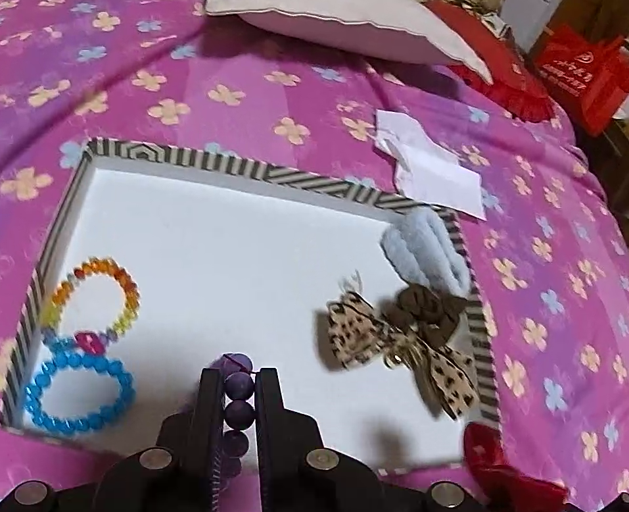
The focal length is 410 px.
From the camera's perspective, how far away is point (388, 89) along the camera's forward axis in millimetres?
518

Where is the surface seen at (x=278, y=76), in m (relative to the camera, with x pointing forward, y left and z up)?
(0.475, 0.038, 0.227)

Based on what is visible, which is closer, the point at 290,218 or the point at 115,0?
the point at 290,218

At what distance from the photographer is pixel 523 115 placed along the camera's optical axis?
2.316ft

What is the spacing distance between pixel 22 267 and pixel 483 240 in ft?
1.48

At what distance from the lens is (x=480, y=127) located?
0.56m

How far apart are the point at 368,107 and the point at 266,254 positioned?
288 millimetres

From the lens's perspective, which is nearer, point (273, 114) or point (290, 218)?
point (290, 218)

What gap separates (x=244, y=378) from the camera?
4.68 inches

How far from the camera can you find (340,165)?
41.4 cm

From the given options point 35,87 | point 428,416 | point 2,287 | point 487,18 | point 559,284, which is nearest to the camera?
point 2,287

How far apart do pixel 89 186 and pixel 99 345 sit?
0.14m

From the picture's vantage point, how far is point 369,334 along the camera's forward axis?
28.2cm

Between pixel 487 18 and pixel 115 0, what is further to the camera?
pixel 487 18

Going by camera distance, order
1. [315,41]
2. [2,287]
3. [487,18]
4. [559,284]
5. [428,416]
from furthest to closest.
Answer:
[487,18] → [315,41] → [559,284] → [428,416] → [2,287]

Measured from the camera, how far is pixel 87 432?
0.20 metres

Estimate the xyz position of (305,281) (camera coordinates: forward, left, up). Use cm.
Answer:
(31.5, 0.7, -2.0)

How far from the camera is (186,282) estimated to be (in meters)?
0.28

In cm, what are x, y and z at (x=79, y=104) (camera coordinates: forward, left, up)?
(32.8, 22.3, 15.4)

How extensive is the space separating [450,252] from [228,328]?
0.628 ft

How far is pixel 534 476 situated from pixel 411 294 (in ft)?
0.71

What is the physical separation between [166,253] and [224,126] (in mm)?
166

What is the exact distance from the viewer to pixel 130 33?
440mm
